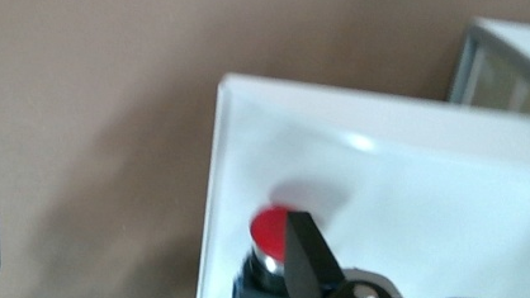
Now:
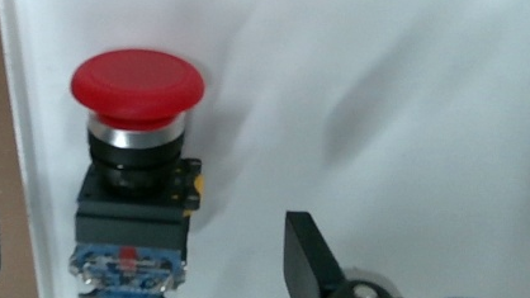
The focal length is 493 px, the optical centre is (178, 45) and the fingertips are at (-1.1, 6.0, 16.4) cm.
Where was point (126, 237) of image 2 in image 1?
out of view
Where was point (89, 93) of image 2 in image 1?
[257, 233]
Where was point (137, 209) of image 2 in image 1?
out of view
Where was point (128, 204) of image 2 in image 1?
[267, 295]
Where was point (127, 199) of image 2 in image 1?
[266, 292]
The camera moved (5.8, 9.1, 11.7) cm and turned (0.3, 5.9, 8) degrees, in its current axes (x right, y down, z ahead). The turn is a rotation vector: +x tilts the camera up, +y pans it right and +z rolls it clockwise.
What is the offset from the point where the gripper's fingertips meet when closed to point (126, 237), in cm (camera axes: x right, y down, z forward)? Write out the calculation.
Match in image 1: out of view, so can't triangulate
Depth ≈ 19.0 cm
Right of the camera = (x - centre x) × depth / focal length = (126 - 178) × 19.0 / 493 = -2.0 cm
Down from the camera = (y - centre y) × depth / focal length = (237 - 45) × 19.0 / 493 = 7.4 cm
Offset = (right, down, depth) - fingertips = (-2.0, 7.4, 19.0) - (-1.1, 6.0, 16.4) = (-0.9, 1.4, 2.6) cm
Would closing now pinch that exact spot? no
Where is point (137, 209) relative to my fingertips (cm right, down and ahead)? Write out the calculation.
Match in image 1: out of view, so can't triangulate
Depth ≈ 18.9 cm
Right of the camera = (x - centre x) × depth / focal length = (137 - 178) × 18.9 / 493 = -1.6 cm
Down from the camera = (y - centre y) × depth / focal length = (209 - 45) × 18.9 / 493 = 6.3 cm
Offset = (right, down, depth) - fingertips = (-1.6, 6.3, 18.9) - (-1.1, 6.0, 16.4) = (-0.5, 0.3, 2.5) cm
Would closing now pinch that exact spot? no
